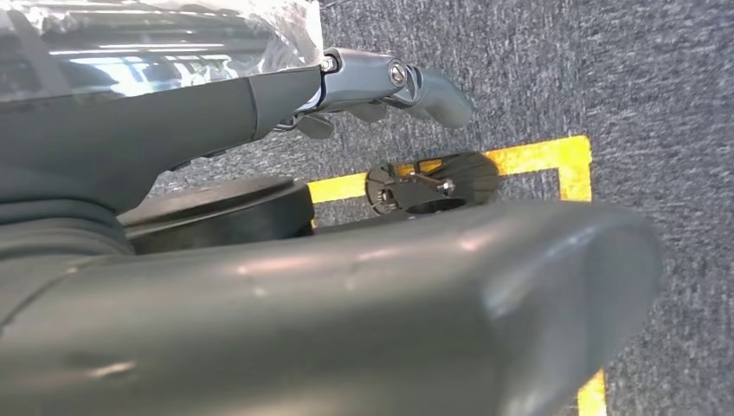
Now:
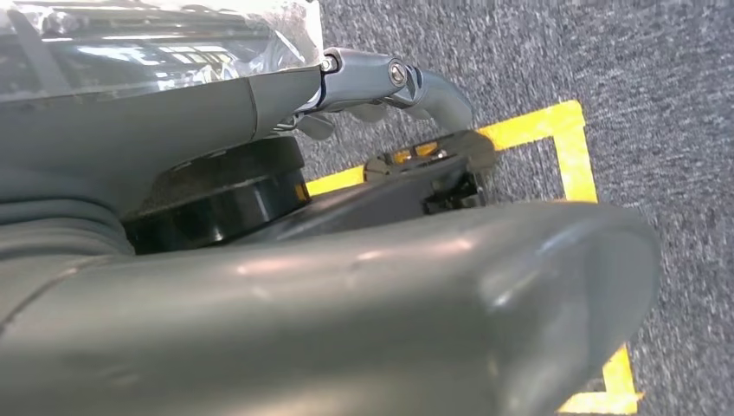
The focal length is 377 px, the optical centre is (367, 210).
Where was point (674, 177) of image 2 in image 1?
[672, 223]
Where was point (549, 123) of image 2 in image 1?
[555, 155]
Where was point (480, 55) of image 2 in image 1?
[495, 78]
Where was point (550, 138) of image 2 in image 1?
[555, 170]
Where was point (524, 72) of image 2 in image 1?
[537, 101]
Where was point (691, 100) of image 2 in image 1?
[699, 151]
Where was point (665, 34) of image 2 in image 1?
[682, 81]
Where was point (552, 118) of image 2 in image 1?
[559, 150]
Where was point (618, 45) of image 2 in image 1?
[634, 87]
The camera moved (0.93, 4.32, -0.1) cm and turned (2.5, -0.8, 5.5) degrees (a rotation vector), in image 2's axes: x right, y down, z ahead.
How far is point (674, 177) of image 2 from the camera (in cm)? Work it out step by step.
Same point in image 1: (672, 223)
Lens distortion: small
With the camera's turn undone = (672, 223) rotated by (-2.5, 0.8, -5.5) degrees = (682, 210)
Disparity in y = 210 - 177 = 33 px
Pixels from centre = 210 - 210 = 0 px
Depth = (focal length * move down - pixels from centre * move ahead) / disparity = (377 * 4.32 - 0 * (-0.1)) / 33 = (1628.64 - 0) / 33 = 1628.64 / 33 = 49.4 cm
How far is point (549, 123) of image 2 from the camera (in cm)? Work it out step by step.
Same point in image 1: (555, 155)
Lens distortion: small
With the camera's turn undone = (555, 155) rotated by (-2.5, 0.8, -5.5) degrees = (555, 153)
Disparity in y = 153 - 123 = 30 px
Pixels from centre = 153 - 210 = -57 px
Depth = (focal length * move down - pixels from centre * move ahead) / disparity = (377 * 4.32 - (-57) * (-0.1)) / 30 = (1628.64 - 5.7) / 30 = 1622.94 / 30 = 54.1 cm
